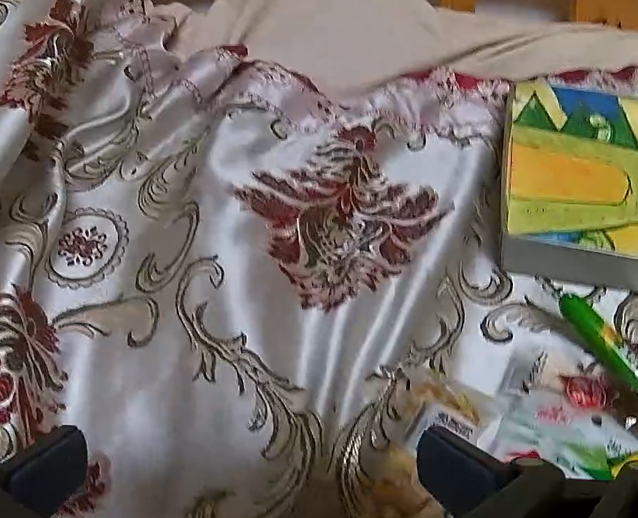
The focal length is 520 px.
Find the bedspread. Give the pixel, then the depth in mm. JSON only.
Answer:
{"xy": [136, 239], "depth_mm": 348}

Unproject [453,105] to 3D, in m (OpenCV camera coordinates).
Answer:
(0.136, -0.153, 0.487)

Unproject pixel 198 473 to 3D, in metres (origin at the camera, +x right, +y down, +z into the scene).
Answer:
(-0.054, 0.098, 0.217)

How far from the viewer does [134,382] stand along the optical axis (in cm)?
25.8

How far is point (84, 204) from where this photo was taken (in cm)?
36.4

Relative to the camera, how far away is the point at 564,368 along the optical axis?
0.269 metres

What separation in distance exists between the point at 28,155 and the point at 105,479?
264 millimetres

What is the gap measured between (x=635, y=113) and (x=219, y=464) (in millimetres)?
512

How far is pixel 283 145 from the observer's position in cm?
42.4

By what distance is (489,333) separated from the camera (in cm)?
30.6

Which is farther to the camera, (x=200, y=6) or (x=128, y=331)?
(x=200, y=6)

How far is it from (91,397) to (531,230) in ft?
1.070

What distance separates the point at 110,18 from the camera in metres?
0.463

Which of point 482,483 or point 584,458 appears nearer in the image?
point 482,483

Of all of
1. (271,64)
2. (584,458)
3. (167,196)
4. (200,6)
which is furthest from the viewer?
(200,6)

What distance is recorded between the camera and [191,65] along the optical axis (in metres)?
0.451

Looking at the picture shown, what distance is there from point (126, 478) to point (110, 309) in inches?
4.59

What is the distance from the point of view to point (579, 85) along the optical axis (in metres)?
0.492
